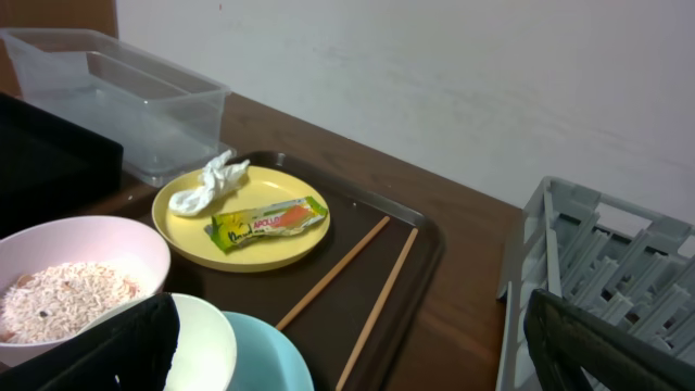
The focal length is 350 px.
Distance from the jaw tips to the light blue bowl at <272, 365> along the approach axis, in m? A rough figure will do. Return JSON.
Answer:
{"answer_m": 0.08}
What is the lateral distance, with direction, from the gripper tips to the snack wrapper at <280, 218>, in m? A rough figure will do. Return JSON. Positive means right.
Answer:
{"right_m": -0.07}
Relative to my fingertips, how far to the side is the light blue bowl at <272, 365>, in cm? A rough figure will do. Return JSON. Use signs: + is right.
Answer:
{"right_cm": -5}
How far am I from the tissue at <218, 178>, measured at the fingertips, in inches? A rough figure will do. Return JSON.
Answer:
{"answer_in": 13}
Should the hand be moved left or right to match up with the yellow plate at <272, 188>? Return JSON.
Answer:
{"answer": "left"}
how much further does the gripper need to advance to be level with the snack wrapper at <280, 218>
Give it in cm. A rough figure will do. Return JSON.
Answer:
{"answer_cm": 27}
